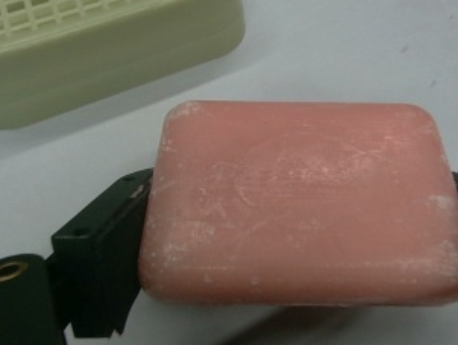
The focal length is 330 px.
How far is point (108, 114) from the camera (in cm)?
13.5
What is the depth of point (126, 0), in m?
0.142
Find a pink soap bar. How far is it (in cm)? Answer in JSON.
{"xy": [305, 208], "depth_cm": 7.2}
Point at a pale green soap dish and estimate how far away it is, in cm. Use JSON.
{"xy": [50, 46], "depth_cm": 11.2}
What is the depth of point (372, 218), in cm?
7.1
